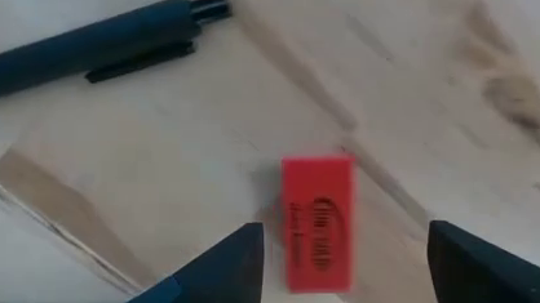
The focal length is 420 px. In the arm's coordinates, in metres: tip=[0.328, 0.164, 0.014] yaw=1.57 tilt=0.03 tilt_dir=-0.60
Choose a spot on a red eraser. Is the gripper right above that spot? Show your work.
Red eraser: pixel (319, 223)
Where the gripper would land: (348, 212)
Error right in the image: about -0.009 m
Error up in the image: about -0.004 m
Image right, in the arm's axes = (cos(yaw), sin(yaw)) = (cos(1.57), sin(1.57)) = (0.001, 1.000)
Image up, in the arm's axes = (-sin(yaw), cos(yaw)) = (-1.000, 0.001)
Move = error right * image right + error up * image up = -0.009 * (0.001, 1.000) + (-0.004) * (-1.000, 0.001) = (0.004, -0.009) m
Target = tip + move = (0.328, 0.164) + (0.004, -0.009) = (0.332, 0.155) m
Distance to move = sqrt(0.004^2 + (-0.009)^2) = 0.010 m
Lined up (within 0.02 m)? 0.010 < 0.02, so yes
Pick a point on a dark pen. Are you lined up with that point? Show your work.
Dark pen: pixel (47, 57)
Where the gripper would land: (348, 212)
Error right in the image: about -0.079 m
Error up in the image: about 0.044 m
Image right, in the arm's axes = (cos(yaw), sin(yaw)) = (cos(1.57), sin(1.57)) = (0.001, 1.000)
Image up, in the arm's axes = (-sin(yaw), cos(yaw)) = (-1.000, 0.001)
Move = error right * image right + error up * image up = -0.079 * (0.001, 1.000) + 0.044 * (-1.000, 0.001) = (-0.044, -0.079) m
Target = tip + move = (0.328, 0.164) + (-0.044, -0.079) = (0.284, 0.085) m
Distance to move = sqrt((-0.044)^2 + (-0.079)^2) = 0.090 m
Lined up (within 0.02 m)? 0.090 >= 0.02, so no
